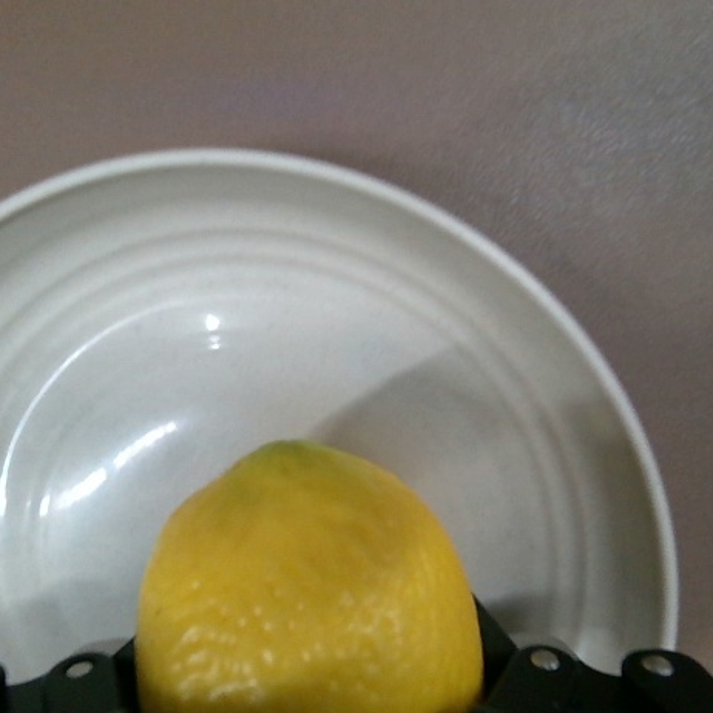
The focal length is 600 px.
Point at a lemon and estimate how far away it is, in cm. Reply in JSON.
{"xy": [307, 610], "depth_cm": 9.1}
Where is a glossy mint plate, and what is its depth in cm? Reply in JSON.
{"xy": [148, 317], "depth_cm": 13.9}
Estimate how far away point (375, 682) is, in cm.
8.9
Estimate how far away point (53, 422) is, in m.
0.14
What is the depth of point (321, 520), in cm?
10.2
